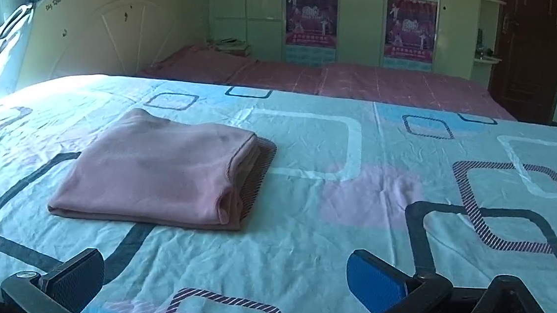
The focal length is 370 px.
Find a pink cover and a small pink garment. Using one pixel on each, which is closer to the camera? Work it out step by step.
Pink cover: at (425, 90), depth ≈ 163.8 cm
Small pink garment: at (148, 168), depth ≈ 48.6 cm
Compare the depths: 48.6 < 163.8
Closer: small pink garment
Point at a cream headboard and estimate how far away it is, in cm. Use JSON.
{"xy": [118, 17], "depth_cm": 160.1}
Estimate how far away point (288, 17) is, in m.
2.57
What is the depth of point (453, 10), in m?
2.14
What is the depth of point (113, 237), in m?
0.41
